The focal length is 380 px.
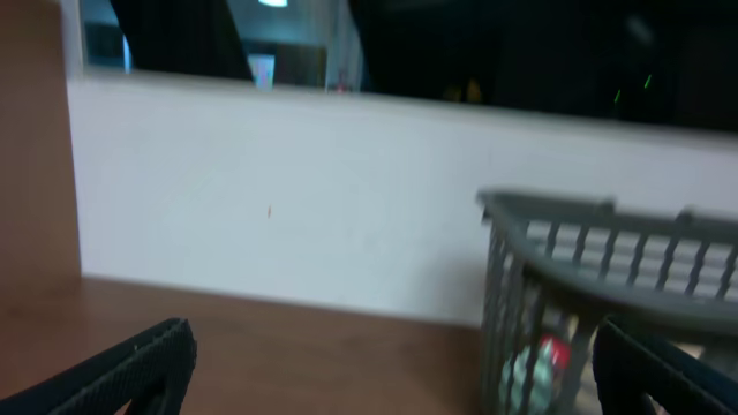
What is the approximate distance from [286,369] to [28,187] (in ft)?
1.630

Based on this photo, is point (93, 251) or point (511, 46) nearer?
point (511, 46)

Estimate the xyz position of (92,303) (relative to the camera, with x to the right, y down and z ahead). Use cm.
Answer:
(-45.3, 15.6, 60.1)

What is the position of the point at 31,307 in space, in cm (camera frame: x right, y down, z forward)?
(-52.7, 15.4, 57.4)

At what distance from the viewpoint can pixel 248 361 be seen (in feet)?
1.669

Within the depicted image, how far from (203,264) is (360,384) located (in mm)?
380

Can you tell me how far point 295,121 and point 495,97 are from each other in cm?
33.3

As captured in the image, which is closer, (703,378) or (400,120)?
(703,378)

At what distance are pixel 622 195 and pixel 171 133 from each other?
77.5cm

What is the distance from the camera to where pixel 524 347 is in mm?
289

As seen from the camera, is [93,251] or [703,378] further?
[93,251]

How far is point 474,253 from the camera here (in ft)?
2.144

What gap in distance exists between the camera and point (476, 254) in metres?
0.654

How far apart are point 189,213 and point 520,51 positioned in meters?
0.630

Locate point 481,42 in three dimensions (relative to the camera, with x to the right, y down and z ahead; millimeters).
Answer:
(178, -269, 605)

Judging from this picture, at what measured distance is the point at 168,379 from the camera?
8.6 cm

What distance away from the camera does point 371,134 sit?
620 millimetres

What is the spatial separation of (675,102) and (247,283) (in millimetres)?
800

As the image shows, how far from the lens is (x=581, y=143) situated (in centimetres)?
61.2

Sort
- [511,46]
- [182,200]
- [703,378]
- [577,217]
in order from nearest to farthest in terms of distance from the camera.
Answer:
[703,378] → [577,217] → [511,46] → [182,200]

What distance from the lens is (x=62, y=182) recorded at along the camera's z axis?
0.638 m

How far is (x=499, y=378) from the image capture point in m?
0.369

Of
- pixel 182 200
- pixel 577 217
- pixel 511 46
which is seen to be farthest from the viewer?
pixel 182 200
